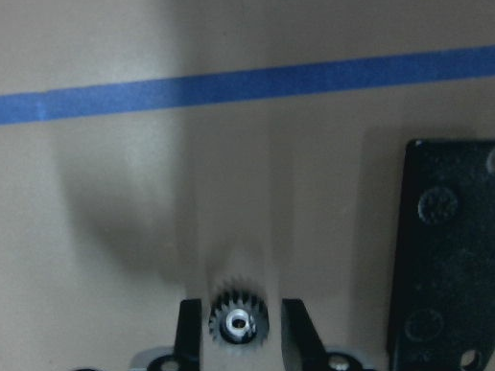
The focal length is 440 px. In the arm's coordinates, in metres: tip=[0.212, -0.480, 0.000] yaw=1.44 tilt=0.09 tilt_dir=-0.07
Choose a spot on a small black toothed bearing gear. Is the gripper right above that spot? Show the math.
Small black toothed bearing gear: pixel (239, 313)
Spot straight below the gripper: (240, 322)
Error right in the image ≈ 0.000 m
Error up in the image ≈ 0.003 m
Image right, in the arm's axes = (cos(yaw), sin(yaw)) = (cos(1.44), sin(1.44)) = (0.130, 0.991)
Image up, in the arm's axes = (-sin(yaw), cos(yaw)) = (-0.991, 0.130)
Move = error right × image right + error up × image up = 0.000 × (0.130, 0.991) + 0.003 × (-0.991, 0.130) = (-0.003, 0.000) m
New position = tip + move = (0.212, -0.480) + (-0.003, 0.000) = (0.209, -0.480) m
Length of the move = √((-0.003)² + 0.000²) = 0.003 m
Lined up (within 0.02 m)? 0.003 < 0.02, so yes
